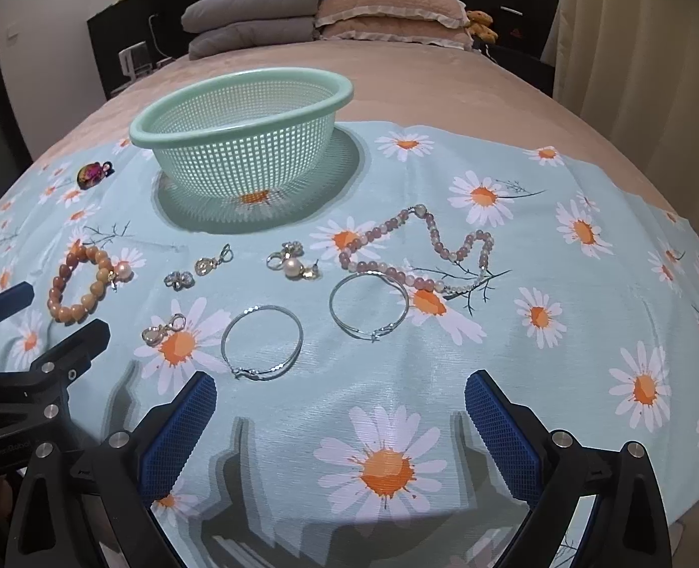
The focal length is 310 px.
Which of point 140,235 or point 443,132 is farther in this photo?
point 443,132

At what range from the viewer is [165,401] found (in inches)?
5.41

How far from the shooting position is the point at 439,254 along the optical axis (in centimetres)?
20.6

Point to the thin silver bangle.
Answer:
(262, 350)

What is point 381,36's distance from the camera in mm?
1038

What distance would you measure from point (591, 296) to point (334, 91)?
0.285 metres

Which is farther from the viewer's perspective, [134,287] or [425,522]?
[134,287]

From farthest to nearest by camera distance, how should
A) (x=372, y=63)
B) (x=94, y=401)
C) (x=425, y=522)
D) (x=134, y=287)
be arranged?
(x=372, y=63) → (x=134, y=287) → (x=94, y=401) → (x=425, y=522)

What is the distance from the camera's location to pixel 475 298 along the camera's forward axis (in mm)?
181

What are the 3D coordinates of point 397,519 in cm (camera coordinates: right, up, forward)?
(2.2, -10.4, 10.7)

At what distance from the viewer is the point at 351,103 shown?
1.276ft

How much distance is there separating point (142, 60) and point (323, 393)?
6.701 feet

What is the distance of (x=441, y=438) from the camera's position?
0.422ft

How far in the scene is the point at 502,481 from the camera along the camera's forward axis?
0.113 m

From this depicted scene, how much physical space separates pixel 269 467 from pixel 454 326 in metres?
0.122

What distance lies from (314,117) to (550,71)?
1721 millimetres

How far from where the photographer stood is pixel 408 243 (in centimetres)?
21.4

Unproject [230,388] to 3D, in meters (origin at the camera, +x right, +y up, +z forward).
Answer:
(-0.061, -0.054, 0.145)
